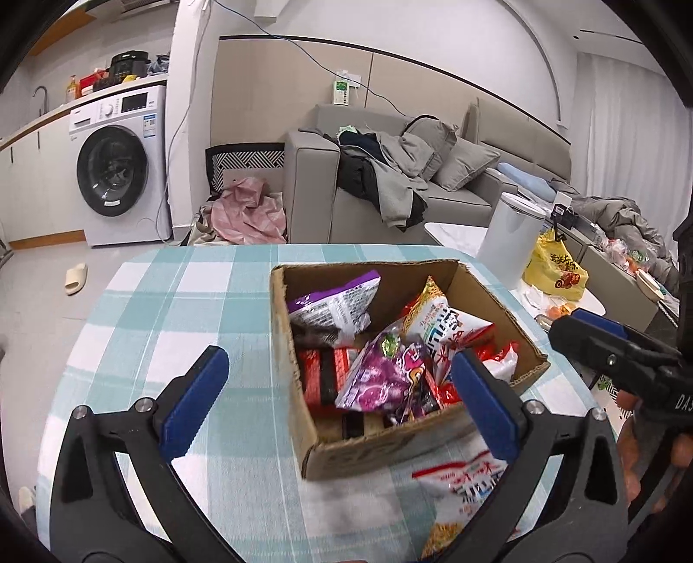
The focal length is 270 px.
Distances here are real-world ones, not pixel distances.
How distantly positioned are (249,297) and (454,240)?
0.82m

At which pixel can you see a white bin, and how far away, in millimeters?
(511, 234), 619 millimeters

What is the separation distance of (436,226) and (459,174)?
940mm

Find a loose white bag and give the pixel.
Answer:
[468, 485]

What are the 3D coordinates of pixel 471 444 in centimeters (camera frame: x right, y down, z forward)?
(14.0, 18.3, 21.3)

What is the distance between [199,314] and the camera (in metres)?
0.33

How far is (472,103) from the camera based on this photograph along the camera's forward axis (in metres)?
2.00

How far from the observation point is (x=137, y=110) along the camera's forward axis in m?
0.87

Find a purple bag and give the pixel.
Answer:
[338, 303]

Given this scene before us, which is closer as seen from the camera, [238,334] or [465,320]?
[465,320]

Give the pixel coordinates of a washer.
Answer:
[117,169]

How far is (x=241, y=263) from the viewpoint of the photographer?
0.44m

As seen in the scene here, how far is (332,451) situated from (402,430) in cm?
4.0

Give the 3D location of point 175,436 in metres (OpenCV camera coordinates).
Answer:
(-0.049, 0.050, 0.058)

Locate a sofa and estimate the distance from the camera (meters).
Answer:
[312, 191], 1.283 meters

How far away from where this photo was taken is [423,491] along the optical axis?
0.566 feet

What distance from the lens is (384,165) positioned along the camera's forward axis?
55.74 inches

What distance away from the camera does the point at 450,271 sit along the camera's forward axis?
12.02 inches

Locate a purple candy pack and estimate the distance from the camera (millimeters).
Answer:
(381,373), 195 millimeters

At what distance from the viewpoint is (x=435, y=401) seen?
18.5 centimetres

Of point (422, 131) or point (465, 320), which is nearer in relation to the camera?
point (465, 320)

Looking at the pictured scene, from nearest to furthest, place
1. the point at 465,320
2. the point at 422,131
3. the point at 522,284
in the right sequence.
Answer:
the point at 465,320 < the point at 522,284 < the point at 422,131

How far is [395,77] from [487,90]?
1088mm
